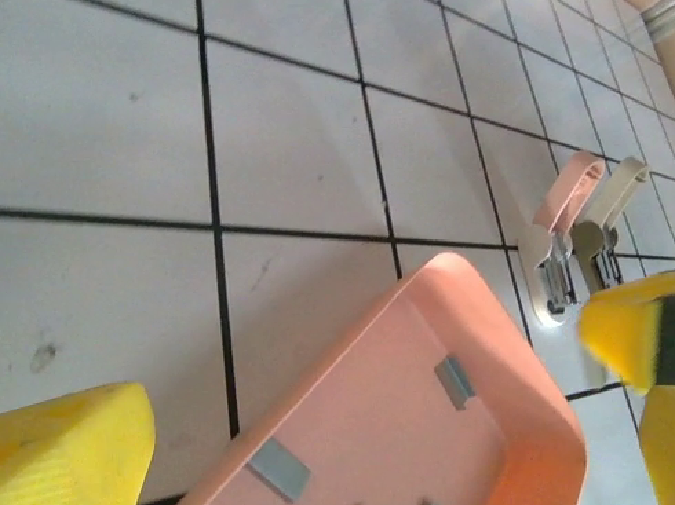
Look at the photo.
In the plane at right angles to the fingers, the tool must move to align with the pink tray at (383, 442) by 0.4 cm to the left and 12.6 cm down.
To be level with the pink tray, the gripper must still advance 10.3 cm.
